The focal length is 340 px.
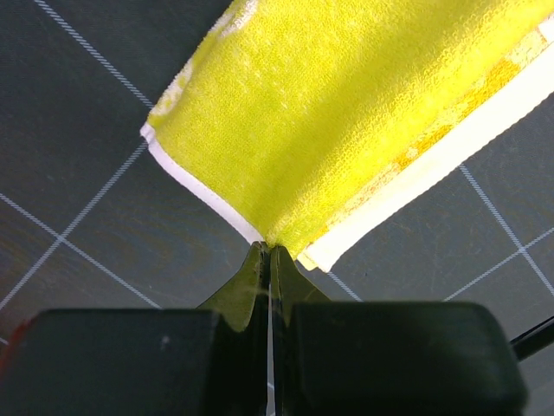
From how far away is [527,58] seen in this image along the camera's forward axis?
16.7 cm

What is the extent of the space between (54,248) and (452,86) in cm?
24.1

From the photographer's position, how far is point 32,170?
0.632 ft

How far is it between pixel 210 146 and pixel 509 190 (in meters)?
0.182

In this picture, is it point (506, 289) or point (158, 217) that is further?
point (506, 289)

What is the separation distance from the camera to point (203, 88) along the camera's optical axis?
167 mm

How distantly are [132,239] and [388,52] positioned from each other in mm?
177

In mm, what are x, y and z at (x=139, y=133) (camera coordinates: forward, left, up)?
(186, 76, 42)

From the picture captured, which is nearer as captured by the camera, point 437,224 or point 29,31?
point 29,31

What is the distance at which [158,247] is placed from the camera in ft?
0.710

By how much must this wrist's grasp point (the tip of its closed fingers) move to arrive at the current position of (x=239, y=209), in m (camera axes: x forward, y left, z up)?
(0.029, 0.017, 0.019)

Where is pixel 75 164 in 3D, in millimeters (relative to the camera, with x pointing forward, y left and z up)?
(192, 115, 26)

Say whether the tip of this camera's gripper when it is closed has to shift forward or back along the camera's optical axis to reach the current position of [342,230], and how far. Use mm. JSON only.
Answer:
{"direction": "forward", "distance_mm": 58}

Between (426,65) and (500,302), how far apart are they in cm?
19.2

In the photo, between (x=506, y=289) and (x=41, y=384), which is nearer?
(x=41, y=384)

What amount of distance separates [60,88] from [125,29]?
0.157 feet

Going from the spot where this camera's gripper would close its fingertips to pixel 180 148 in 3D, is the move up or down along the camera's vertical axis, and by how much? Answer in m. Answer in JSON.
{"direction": "up", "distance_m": 0.050}

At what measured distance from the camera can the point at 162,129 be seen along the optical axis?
0.175 m

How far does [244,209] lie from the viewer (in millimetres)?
176

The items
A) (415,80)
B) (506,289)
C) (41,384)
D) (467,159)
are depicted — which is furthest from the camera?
(506,289)

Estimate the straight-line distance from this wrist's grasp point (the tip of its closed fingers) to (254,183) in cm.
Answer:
4.0

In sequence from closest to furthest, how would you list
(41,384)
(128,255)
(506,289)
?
1. (41,384)
2. (128,255)
3. (506,289)

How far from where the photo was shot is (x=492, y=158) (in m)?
0.198

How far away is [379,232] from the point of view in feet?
0.711

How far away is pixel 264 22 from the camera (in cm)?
15.5

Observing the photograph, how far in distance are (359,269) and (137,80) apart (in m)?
0.175

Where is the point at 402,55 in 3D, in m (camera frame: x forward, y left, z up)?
(0.143, -0.053, 0.065)
